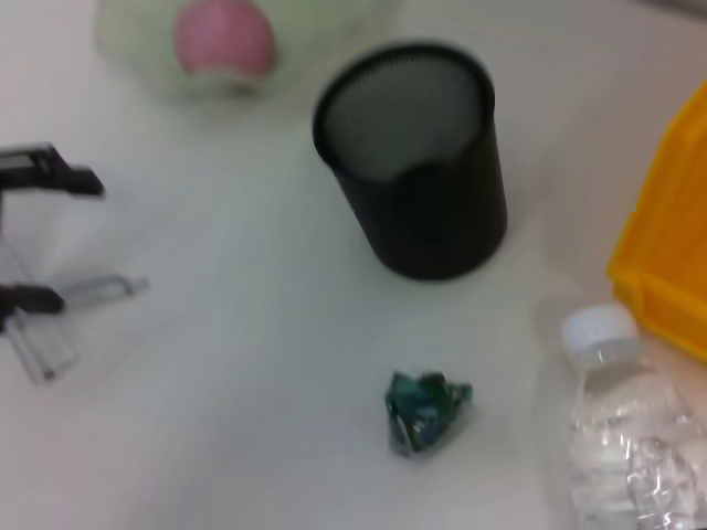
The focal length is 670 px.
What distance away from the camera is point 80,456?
0.37m

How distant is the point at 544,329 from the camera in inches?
13.29

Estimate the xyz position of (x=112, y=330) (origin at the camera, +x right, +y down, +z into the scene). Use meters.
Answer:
(-0.150, 0.039, 0.406)

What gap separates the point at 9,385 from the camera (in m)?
0.41

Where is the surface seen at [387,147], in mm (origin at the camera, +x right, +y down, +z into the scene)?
(14, -65, 366)

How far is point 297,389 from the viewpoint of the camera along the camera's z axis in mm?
356

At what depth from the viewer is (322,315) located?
0.37 m

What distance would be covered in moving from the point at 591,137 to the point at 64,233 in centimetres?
34.2

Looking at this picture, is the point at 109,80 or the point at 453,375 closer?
the point at 453,375

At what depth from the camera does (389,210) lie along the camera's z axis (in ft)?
0.99

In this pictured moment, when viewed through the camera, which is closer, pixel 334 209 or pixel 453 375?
pixel 453 375

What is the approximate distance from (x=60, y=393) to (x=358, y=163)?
8.67 inches

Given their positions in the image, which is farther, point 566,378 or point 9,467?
point 9,467

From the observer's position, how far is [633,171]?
0.37 metres

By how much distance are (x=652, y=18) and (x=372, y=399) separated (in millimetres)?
288

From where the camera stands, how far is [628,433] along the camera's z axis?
292 millimetres

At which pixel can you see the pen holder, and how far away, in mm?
(414, 155), 382 mm

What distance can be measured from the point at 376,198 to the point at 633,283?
0.369ft
